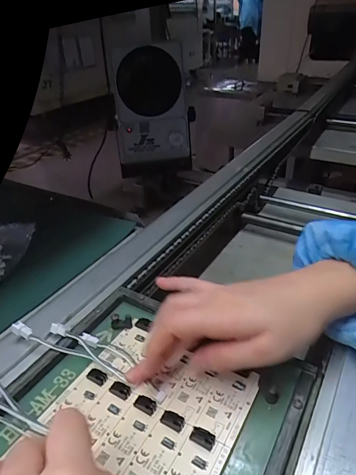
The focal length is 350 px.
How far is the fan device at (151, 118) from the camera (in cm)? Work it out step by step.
Edges: (144, 44), (159, 171)
Physical span ≈ 25.0 cm
Span in pixels = √((159 − 144)² + (171 − 44)²) = 128 px
Depth = focal length × physical span ÷ span in pixels = 350 × 25.0 ÷ 128 = 68.4 cm
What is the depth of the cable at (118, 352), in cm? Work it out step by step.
Edges: (52, 323), (164, 398)
Physical span ≈ 11.4 cm
Span in pixels = √((164 − 52)² + (398 − 323)²) = 135 px
Depth = focal length × physical span ÷ span in pixels = 350 × 11.4 ÷ 135 = 29.6 cm
